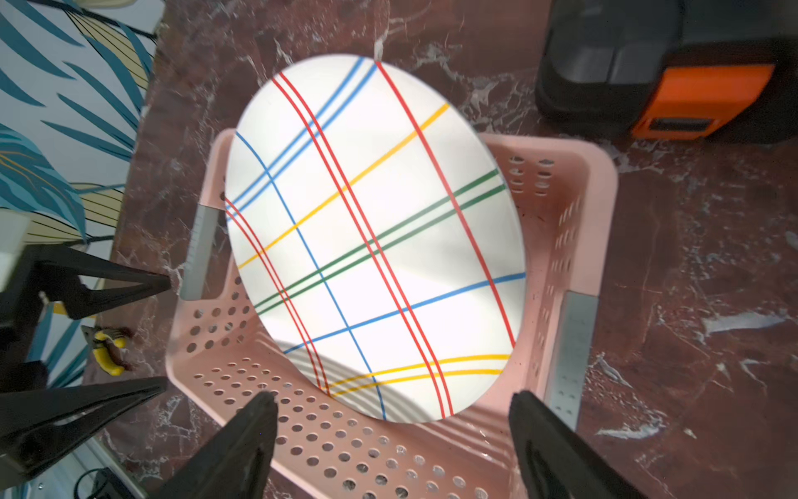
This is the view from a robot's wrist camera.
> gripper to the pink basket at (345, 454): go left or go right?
left
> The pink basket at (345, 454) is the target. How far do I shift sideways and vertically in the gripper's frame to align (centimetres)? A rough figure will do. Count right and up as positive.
-4, -15
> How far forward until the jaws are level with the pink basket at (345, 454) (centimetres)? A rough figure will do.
7
